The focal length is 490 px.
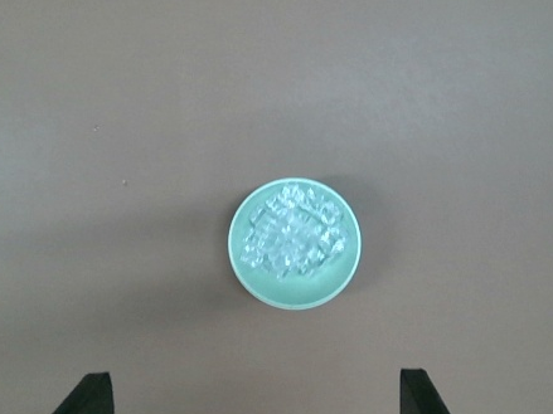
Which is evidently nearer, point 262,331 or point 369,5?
point 369,5

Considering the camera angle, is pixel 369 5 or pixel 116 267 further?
pixel 116 267

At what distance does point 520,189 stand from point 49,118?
527 millimetres

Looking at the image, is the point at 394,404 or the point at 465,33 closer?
the point at 465,33

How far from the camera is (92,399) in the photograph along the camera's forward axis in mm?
135

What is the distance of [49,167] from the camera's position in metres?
0.558

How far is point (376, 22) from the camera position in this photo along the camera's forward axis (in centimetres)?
51.0

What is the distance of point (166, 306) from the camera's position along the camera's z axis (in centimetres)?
56.7

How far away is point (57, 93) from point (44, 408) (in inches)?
14.80

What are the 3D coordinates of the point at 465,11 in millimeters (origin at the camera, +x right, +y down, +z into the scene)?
(198, -205, 502)

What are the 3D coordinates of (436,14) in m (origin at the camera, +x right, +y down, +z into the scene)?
(0.168, -0.203, 0.504)

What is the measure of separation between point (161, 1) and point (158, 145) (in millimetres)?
155

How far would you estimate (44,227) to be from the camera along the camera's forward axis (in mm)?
567

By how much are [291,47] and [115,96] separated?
20.2 cm

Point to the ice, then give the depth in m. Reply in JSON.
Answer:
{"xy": [294, 237], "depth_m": 0.518}

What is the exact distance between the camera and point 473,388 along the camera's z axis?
0.551 m

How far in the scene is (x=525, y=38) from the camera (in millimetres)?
500

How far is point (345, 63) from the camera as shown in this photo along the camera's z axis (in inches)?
20.40
